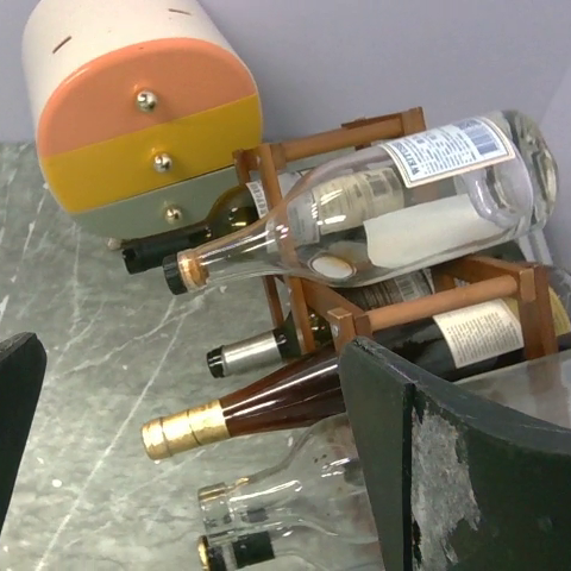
Which half of a mirrored copy of this photo contains the gold foil cap seen at (x=186, y=431), right or left? Answer: right
If this photo were flipped horizontally, which side would the gold foil cap seen at (x=186, y=431) be on, left or right? Answer: right
